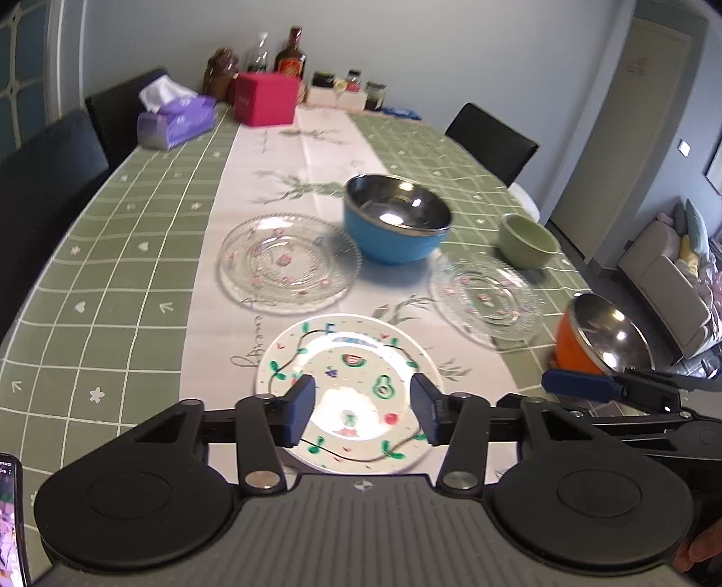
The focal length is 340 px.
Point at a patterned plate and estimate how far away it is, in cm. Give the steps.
Pixel: (279, 258)
Opposite edges: (219, 259), (360, 259)
Span in the image = 360 - 219 = 141 px
Actual span ≈ 15.8 cm
Depth = focal length × actual span / span in the image = 340 × 15.8 / 141 = 38.1 cm
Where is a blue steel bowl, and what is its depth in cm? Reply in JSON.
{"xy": [400, 231], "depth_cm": 32.3}
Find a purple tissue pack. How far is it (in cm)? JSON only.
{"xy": [181, 119], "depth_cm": 50.8}
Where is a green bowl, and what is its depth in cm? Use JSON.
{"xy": [527, 245], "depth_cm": 40.5}
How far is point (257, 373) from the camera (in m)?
0.240
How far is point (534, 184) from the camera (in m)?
1.414
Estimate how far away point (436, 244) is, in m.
0.360
